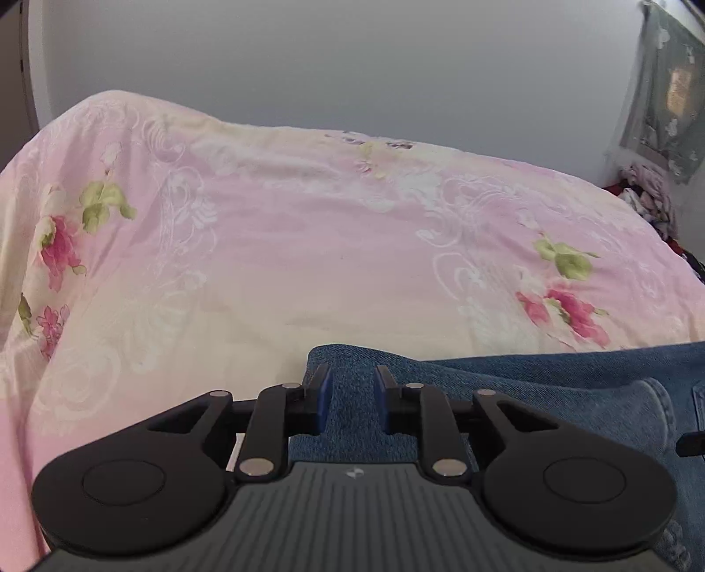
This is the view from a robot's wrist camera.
<question>Is point <127, 253> farther from the camera than point <164, 345>?</question>
<answer>yes</answer>
<question>Could you estimate how far point <390, 416> is from the camera? Round it.</question>
<answer>10 centimetres</answer>
<question>Estimate, in the real 3D scene, the distance from point <127, 253> to point <477, 497>. Round it.</question>
<answer>37 centimetres</answer>
<question>Could you estimate how far point <477, 497> is from the camera? Round it.</question>
<answer>5 centimetres</answer>
